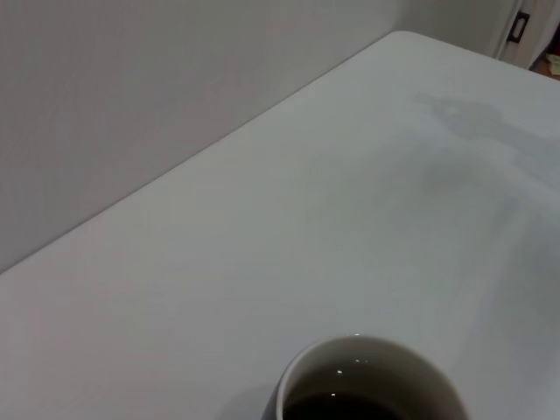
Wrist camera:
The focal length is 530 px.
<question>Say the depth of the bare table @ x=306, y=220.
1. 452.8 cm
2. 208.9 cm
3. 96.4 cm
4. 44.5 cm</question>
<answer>4</answer>
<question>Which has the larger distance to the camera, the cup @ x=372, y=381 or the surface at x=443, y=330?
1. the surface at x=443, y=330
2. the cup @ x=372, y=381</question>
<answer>1</answer>
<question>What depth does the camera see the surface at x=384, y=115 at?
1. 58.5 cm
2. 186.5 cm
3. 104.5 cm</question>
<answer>1</answer>
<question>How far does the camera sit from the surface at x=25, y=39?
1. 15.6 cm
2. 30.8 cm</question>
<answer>2</answer>
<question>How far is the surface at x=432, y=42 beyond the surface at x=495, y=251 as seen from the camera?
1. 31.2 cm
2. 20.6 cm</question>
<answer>1</answer>
